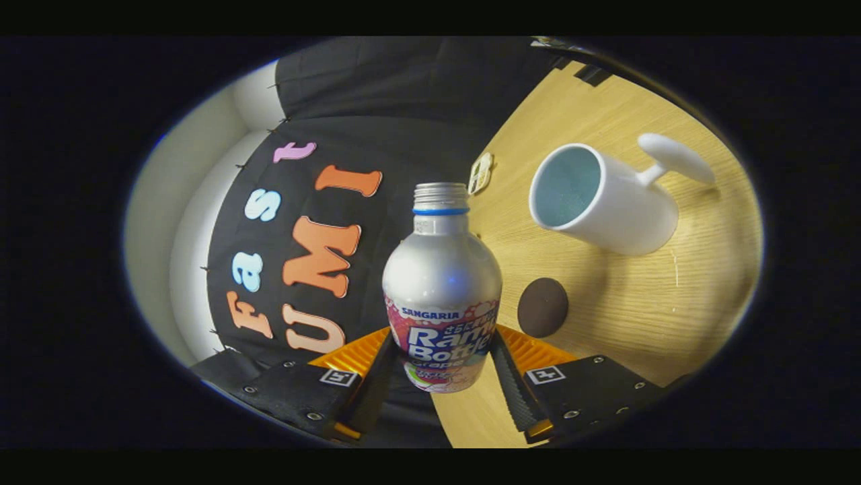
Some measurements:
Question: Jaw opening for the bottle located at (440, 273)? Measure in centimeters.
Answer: My estimate is 5.7 centimeters.

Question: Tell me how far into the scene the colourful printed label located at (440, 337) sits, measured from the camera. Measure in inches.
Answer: Maybe 3.9 inches.

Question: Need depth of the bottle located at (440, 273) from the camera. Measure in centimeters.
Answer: Approximately 9.1 centimeters.

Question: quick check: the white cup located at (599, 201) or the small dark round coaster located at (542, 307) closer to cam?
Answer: Going with the white cup.

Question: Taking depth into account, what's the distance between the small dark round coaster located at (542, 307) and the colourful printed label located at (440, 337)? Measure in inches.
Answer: 5.4 inches

